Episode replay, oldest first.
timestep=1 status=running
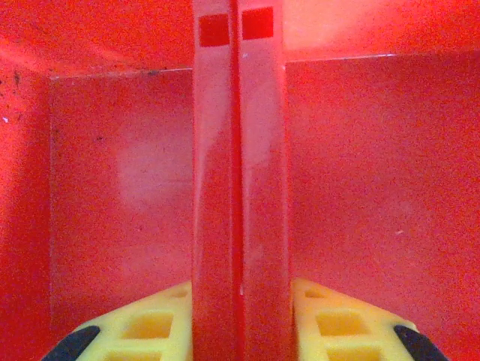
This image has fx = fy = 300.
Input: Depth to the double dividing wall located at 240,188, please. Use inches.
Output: 2.6 in
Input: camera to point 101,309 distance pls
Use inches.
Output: 5.1 in
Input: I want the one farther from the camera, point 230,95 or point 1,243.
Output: point 1,243
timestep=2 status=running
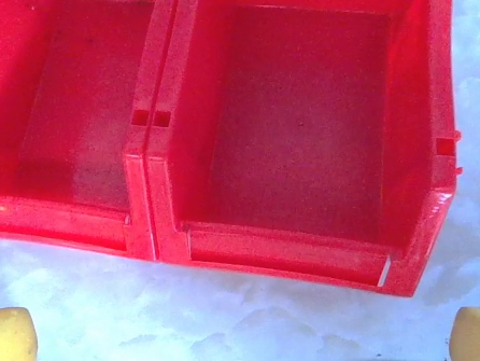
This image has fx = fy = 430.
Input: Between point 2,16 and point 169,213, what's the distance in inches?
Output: 5.9 in
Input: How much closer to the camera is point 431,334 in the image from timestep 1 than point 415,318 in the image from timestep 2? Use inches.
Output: 4.1 in
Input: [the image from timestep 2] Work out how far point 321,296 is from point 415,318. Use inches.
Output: 1.9 in
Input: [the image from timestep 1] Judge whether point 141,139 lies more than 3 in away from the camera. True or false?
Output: true
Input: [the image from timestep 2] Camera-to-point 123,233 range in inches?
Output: 8.0 in
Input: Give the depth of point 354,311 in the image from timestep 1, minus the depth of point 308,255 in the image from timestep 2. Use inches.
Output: -4.9 in
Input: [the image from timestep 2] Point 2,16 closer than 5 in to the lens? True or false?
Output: false
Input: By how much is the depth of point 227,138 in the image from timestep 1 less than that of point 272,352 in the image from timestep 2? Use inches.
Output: 6.2 in
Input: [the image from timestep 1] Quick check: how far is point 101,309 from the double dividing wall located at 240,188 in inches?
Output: 4.1 in
